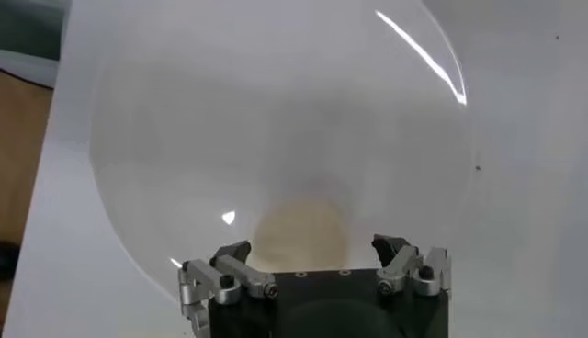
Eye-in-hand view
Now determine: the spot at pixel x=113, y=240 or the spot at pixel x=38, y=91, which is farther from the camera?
the spot at pixel x=38, y=91
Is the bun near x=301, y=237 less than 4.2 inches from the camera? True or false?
false
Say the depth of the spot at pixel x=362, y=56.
10.6 inches
